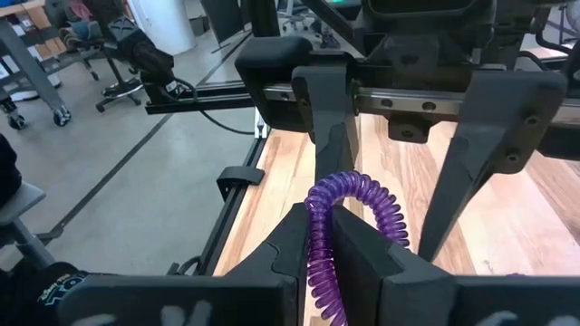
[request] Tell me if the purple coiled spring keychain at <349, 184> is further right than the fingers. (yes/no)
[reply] yes
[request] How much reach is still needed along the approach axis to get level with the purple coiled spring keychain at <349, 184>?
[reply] For the fingertips to be even with the purple coiled spring keychain at <349, 184>, the arm must advance 0.8cm.
